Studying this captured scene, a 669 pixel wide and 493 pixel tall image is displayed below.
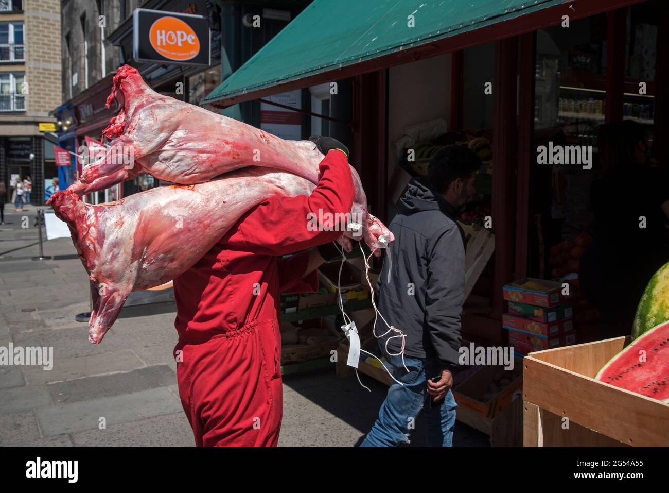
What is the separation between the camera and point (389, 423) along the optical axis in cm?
325

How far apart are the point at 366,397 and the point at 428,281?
7.81 ft

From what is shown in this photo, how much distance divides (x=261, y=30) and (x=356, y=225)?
8265 mm

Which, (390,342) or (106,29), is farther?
(106,29)

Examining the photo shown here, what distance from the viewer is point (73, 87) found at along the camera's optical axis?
2672cm

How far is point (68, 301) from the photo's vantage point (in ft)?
30.2

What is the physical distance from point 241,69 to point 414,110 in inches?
83.5

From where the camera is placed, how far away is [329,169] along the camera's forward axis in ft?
7.55

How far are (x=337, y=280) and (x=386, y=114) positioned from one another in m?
2.48

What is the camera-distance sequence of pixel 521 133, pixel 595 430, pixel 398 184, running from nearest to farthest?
1. pixel 595 430
2. pixel 521 133
3. pixel 398 184

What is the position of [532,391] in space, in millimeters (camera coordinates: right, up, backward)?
(813, -597, -2324)

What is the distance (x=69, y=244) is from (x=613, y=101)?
1648 cm

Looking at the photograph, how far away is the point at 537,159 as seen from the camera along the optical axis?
17.0ft

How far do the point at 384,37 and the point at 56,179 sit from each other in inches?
1267

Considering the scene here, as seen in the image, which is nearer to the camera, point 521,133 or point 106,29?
point 521,133

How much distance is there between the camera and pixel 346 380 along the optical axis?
5.62 meters

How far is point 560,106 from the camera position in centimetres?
539

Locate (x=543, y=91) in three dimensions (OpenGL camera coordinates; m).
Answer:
(1.99, 1.47, -5.39)

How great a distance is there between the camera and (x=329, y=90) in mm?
8445

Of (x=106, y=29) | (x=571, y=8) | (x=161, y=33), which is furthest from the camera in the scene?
(x=106, y=29)

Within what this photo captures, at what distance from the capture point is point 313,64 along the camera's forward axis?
4555mm

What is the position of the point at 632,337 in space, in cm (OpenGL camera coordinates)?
(132, -40, -251)
